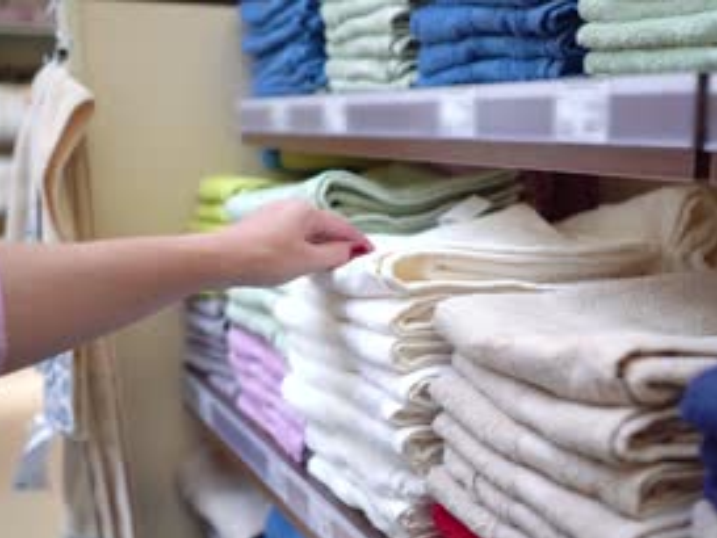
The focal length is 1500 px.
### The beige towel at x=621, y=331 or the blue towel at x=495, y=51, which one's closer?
In the comparison between the blue towel at x=495, y=51 and the beige towel at x=621, y=331, the closer to the camera is the beige towel.

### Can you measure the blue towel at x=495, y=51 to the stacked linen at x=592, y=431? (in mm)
The blue towel at x=495, y=51 and the stacked linen at x=592, y=431 sit about 494 mm from each other.

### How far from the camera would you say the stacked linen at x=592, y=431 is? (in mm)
The stacked linen at x=592, y=431 lies at roughly 1105 mm from the camera.

